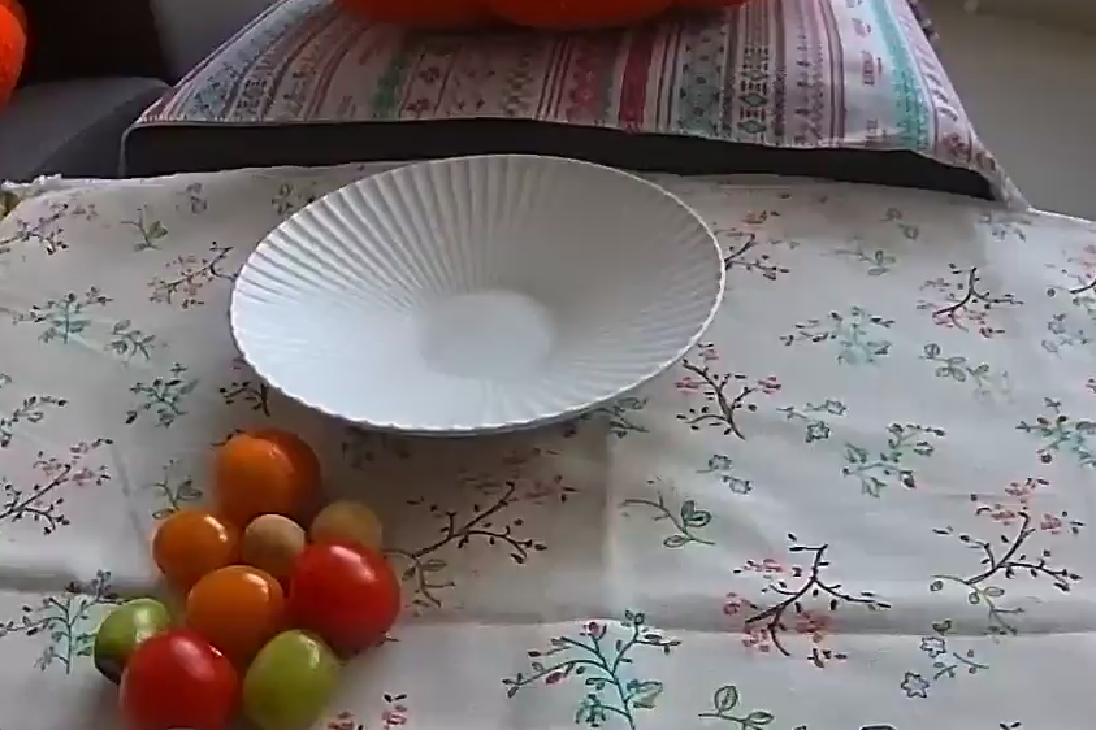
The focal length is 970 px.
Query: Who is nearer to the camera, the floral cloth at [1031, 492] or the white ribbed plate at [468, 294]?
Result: floral cloth
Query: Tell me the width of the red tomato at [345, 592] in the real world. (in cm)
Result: 3.8
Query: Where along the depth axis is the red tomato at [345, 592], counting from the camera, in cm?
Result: 31.3
